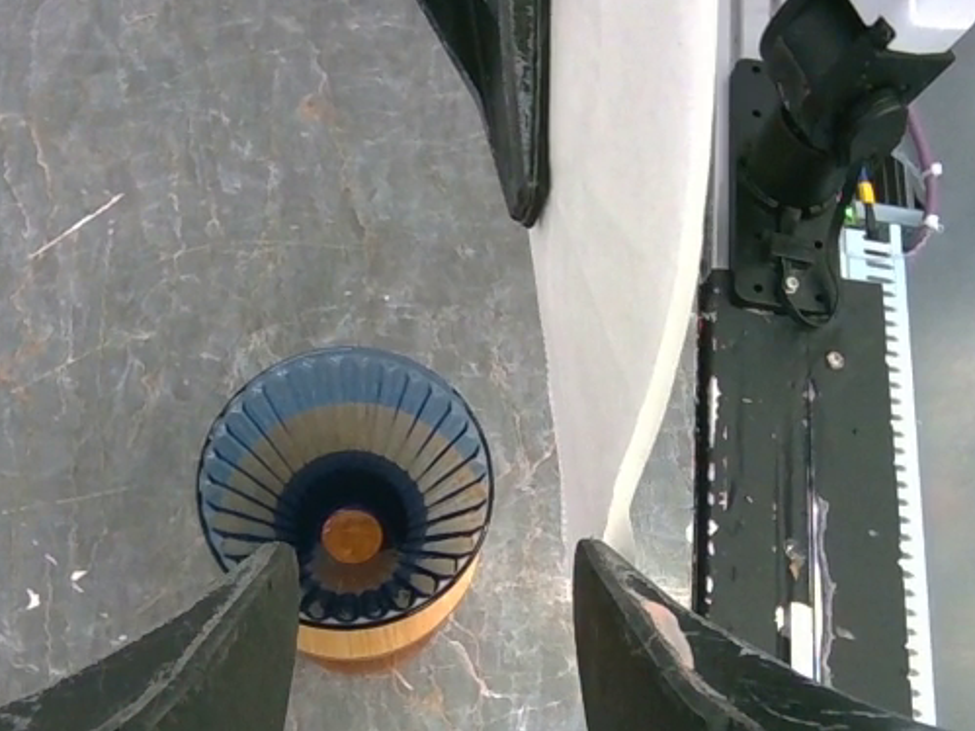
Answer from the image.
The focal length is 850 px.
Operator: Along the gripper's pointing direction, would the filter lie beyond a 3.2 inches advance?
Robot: Yes
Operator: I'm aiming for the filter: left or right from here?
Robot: Left for the filter.
